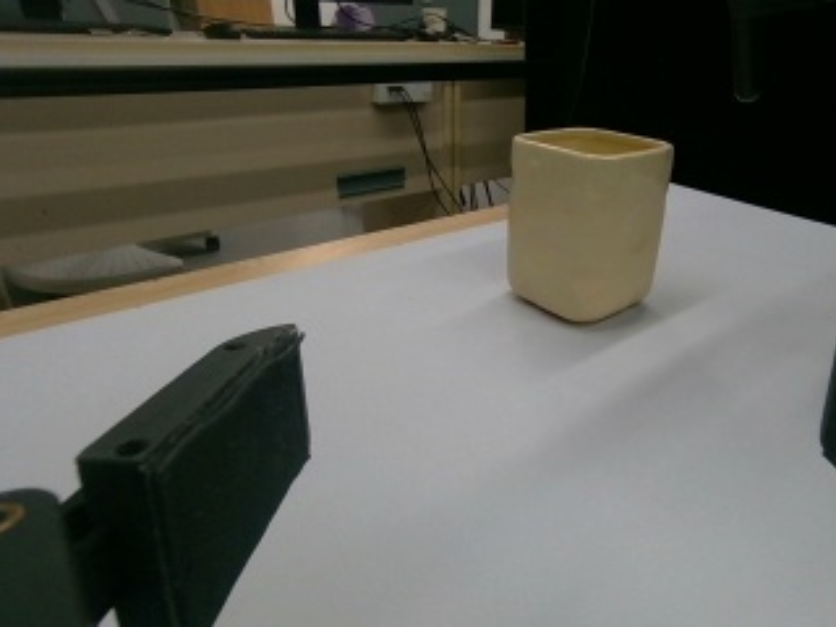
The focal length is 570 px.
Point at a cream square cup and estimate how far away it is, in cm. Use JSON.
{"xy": [594, 220], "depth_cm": 33.1}
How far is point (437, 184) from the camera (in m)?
1.735
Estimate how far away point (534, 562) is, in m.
0.205
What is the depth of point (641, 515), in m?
0.226
